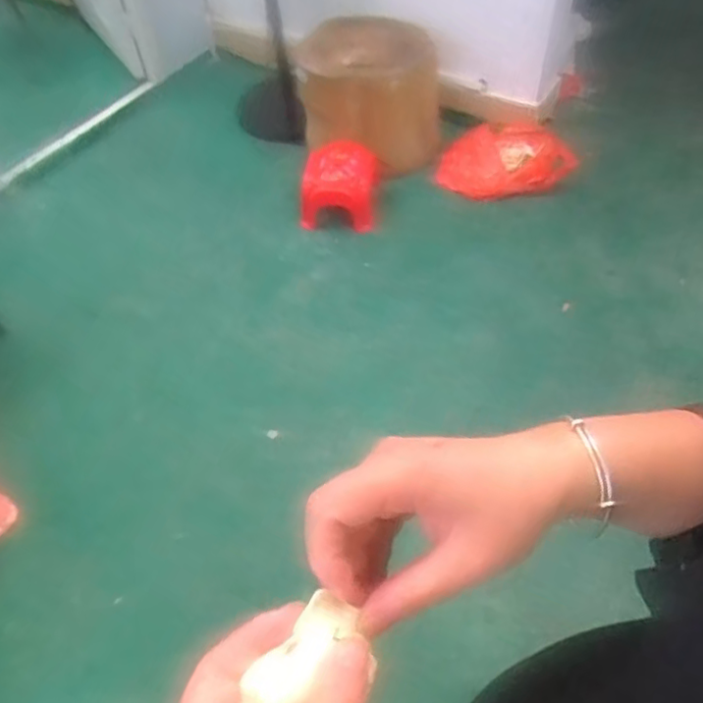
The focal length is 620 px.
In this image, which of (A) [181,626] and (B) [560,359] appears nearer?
(A) [181,626]

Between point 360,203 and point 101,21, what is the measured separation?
126.1 cm

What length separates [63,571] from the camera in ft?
4.41

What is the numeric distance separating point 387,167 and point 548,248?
0.56 m

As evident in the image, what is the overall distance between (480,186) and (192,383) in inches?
43.24

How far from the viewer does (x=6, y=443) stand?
1440 mm

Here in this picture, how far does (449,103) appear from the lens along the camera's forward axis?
2.00 meters

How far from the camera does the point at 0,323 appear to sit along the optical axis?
5.450ft

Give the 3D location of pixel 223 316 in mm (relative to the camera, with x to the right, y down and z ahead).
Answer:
(-364, -99, 1751)

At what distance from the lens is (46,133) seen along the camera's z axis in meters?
2.14

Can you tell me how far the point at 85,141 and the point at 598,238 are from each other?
1740 millimetres

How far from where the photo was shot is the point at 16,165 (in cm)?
202.5

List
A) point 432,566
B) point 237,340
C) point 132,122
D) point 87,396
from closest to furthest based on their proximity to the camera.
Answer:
point 432,566 < point 87,396 < point 237,340 < point 132,122

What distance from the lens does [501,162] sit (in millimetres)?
1984

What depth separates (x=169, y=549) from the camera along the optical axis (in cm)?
138.4

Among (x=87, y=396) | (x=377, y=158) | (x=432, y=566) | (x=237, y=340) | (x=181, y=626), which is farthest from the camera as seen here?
(x=377, y=158)

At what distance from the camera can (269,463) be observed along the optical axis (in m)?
1.47

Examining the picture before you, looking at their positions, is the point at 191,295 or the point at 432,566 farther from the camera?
the point at 191,295

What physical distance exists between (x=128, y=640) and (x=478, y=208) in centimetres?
153.6

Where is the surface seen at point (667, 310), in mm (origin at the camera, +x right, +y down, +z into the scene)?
(873, -113, 1705)

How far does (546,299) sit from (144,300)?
3.774 ft

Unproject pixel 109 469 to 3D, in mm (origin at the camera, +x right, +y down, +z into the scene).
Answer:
(-564, 276, 1437)
